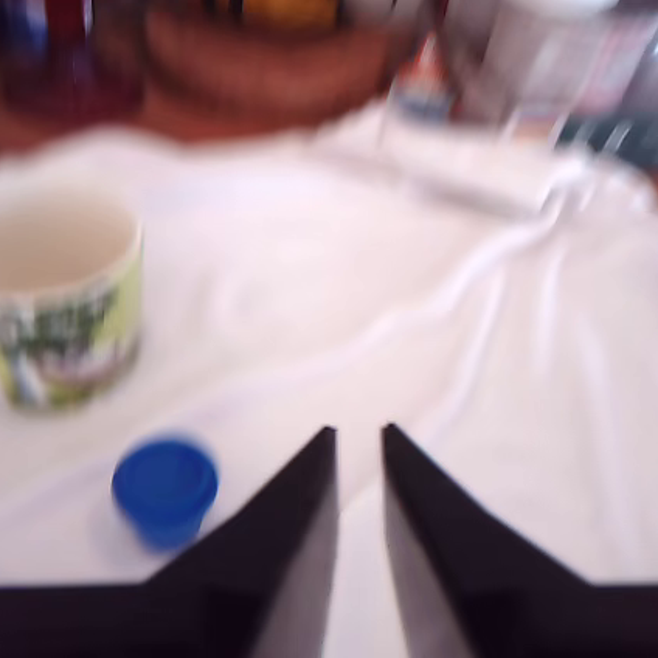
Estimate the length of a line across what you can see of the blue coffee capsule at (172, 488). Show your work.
True size ~ 3.5 cm
Endpoints: (128, 520), (212, 461)
Size in pixels = sqrt((212 - 128)**2 + (520 - 461)**2) = 103 px
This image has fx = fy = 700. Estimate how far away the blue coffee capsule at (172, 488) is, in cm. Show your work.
Distance from the camera = focal length * true size / size in pixels = 700 * 3.5 / 103 = 23.8 cm
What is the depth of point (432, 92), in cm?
52.7
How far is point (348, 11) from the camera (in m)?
0.61
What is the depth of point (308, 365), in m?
0.35
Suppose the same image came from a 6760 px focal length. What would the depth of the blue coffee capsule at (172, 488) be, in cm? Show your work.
Distance from the camera = focal length * true size / size in pixels = 6760 * 3.5 / 103 = 229.7 cm
